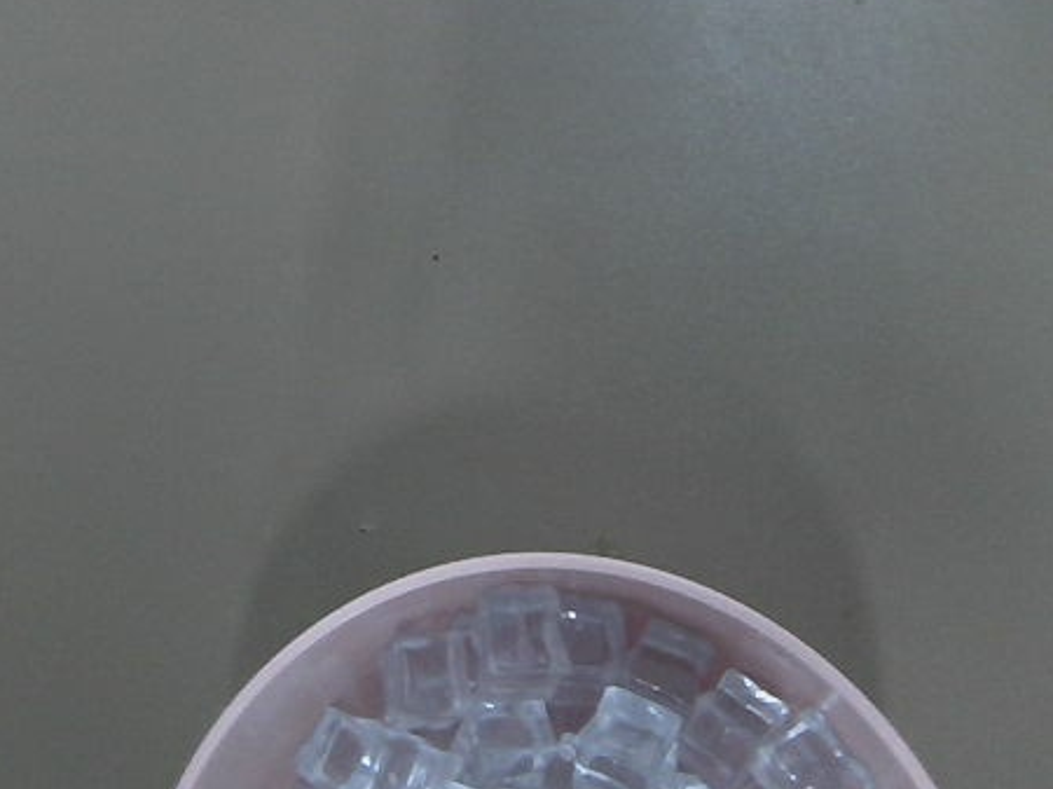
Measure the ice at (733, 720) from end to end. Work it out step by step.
Actual size ≈ 2.9 cm
Edge pixels: (693, 771), (760, 687)
Size in the image = √((760 - 693)² + (771 - 687)²) = 107 px
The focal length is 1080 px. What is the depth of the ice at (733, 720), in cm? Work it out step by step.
Distance from the camera = focal length · actual size / size in the image = 1080 · 2.9 / 107 = 29.3 cm
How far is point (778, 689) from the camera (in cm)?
28.4
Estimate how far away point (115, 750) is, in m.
0.36
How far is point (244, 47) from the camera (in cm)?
40.9
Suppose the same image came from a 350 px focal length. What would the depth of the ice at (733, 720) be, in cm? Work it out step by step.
Distance from the camera = focal length · actual size / size in the image = 350 · 2.9 / 107 = 9.5 cm
